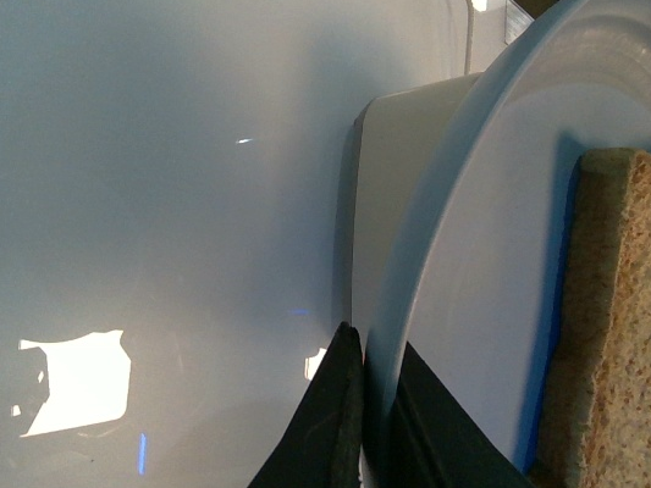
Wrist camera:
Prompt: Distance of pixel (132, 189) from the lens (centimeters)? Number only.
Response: 31.6

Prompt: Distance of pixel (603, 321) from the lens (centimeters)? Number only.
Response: 14.1

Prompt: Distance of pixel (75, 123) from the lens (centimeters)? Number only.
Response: 29.1

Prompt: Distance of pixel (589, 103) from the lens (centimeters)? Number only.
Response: 14.3

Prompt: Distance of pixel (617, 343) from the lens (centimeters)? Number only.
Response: 14.2

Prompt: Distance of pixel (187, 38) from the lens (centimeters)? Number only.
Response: 34.2

